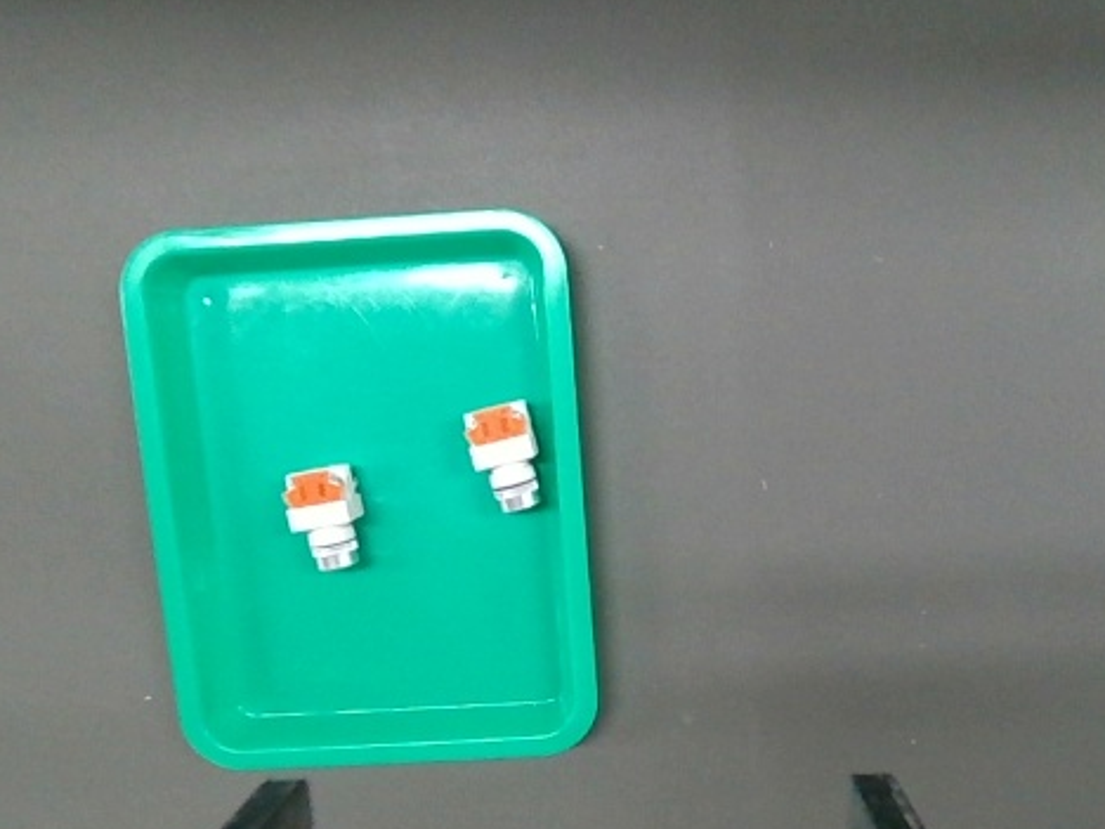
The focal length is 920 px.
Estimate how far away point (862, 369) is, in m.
0.563
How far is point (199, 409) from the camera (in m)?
0.572
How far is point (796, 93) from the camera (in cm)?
54.0
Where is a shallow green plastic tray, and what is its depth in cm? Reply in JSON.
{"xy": [301, 346], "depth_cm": 56.6}
